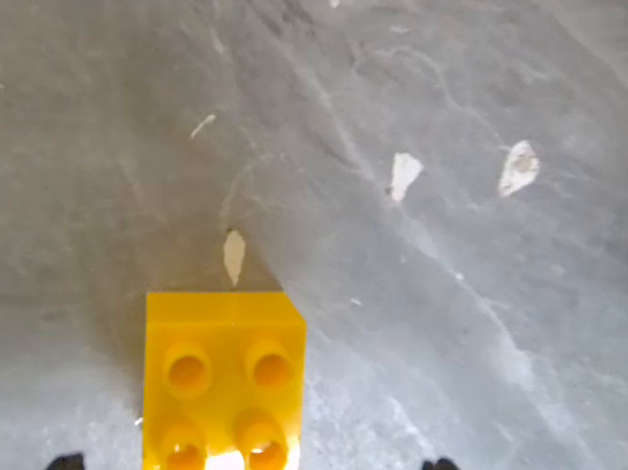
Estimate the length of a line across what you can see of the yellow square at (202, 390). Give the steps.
Actual size ≈ 3.0 cm
Endpoints: (145, 389), (302, 392)
Size in the image = √((302 − 145)² + (392 − 389)²) = 157 px
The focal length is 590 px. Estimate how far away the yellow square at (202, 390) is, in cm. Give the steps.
Distance from the camera = focal length × actual size ÷ size in the image = 590 × 3.0 ÷ 157 = 11.3 cm
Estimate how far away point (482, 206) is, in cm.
14.3
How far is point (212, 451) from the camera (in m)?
0.112
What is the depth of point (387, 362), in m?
0.142
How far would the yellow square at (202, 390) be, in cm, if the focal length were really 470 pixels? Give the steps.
Distance from the camera = focal length × actual size ÷ size in the image = 470 × 3.0 ÷ 157 = 9.0 cm
